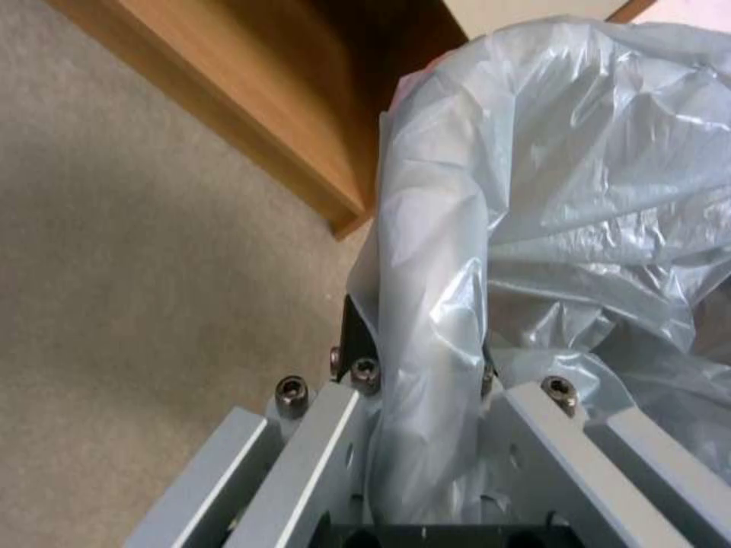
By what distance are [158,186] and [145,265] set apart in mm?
66

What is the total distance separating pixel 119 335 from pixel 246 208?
0.172 metres

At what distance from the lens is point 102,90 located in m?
0.366

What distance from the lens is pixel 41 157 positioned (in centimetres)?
32.2

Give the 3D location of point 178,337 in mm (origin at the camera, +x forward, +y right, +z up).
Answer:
(368, -185, -48)

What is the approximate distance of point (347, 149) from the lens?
0.500 metres

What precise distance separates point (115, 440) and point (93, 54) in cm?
28.1

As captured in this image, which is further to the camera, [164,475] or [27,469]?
[164,475]

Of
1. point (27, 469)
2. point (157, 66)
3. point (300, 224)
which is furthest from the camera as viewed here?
point (300, 224)

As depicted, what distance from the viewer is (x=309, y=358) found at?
468mm

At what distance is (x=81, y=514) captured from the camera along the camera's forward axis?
0.951 feet

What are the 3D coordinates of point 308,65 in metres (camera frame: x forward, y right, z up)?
(0.483, -0.074, 0.202)

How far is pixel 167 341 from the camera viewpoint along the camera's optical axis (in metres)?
0.360

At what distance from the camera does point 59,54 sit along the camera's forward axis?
347 mm

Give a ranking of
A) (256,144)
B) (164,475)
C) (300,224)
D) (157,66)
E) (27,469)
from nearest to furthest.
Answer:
(27,469) < (164,475) < (157,66) < (256,144) < (300,224)

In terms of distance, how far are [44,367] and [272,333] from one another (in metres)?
0.205

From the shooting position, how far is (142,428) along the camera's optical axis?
33.0 centimetres

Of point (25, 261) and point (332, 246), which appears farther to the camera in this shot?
point (332, 246)

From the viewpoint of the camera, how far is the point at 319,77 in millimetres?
493

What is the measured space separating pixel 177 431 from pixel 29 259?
162mm

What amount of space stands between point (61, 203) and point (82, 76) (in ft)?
0.334

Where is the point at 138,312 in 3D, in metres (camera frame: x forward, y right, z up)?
(0.348, -0.213, -0.028)
